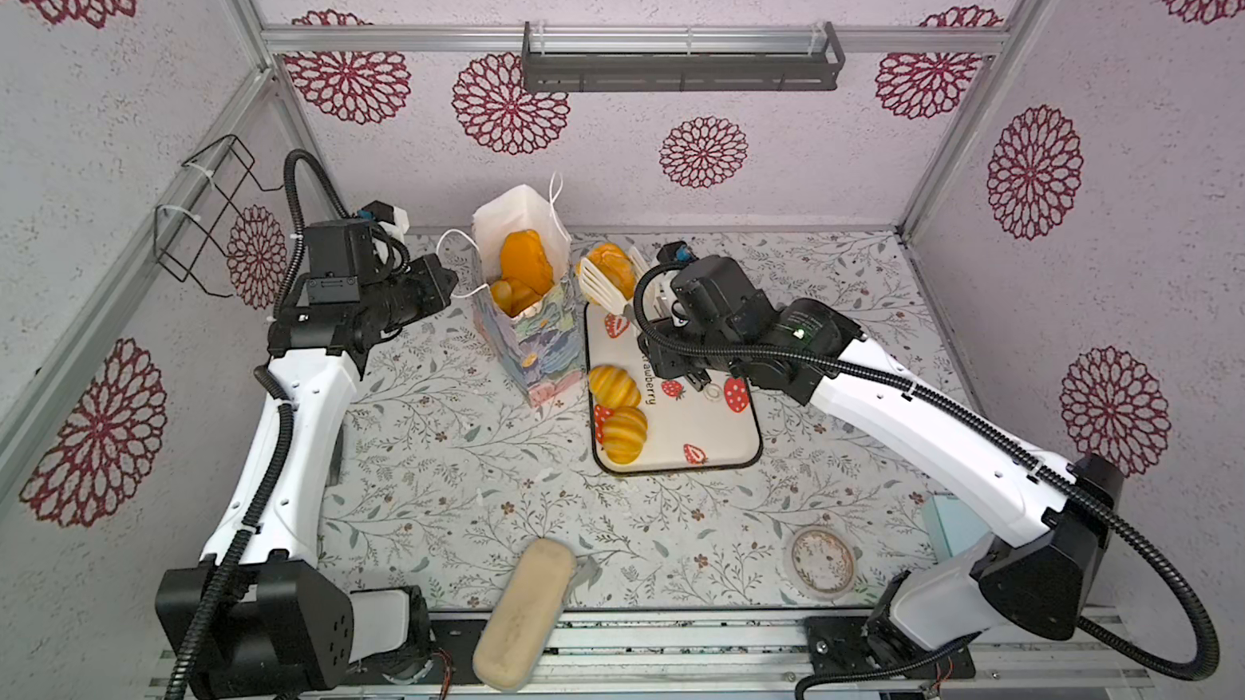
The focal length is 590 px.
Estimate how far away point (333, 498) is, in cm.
88.9
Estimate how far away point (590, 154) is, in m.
1.15
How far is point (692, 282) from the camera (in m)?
0.56
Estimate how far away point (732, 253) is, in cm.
121.3
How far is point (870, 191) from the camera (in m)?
1.22
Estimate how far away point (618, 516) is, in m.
0.87
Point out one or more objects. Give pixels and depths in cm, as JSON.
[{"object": "round tape roll", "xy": [820, 563], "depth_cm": 83.2}, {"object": "beige long baguette loaf", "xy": [539, 578], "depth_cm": 79.2}]
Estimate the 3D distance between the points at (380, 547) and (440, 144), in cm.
69.8
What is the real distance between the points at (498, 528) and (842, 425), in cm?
56.4
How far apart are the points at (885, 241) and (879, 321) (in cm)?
21.9
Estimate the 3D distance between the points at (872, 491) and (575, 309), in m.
0.53
